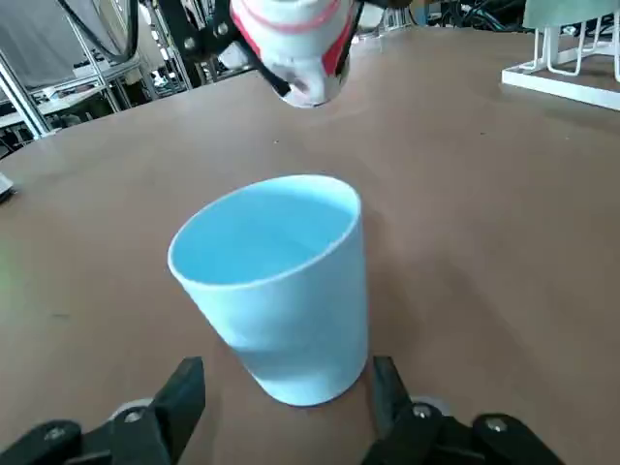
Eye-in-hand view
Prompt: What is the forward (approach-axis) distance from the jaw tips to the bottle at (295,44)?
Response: 0.055 m

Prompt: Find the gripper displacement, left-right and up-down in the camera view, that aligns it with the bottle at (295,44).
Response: right by 0.000 m, up by 0.148 m

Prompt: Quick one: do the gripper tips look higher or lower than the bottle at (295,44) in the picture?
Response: lower

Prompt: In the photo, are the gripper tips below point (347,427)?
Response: no

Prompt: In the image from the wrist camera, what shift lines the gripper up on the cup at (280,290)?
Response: left by 0.001 m, up by 0.042 m

